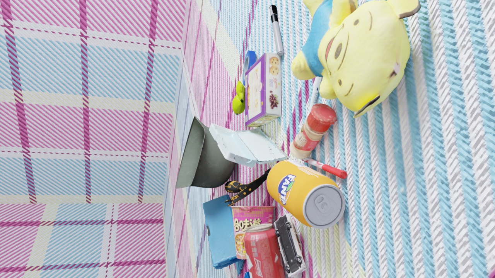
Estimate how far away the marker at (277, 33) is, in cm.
80.2
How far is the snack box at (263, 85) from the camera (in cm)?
83.8
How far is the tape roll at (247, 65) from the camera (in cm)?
96.3
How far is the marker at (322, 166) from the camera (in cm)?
59.0
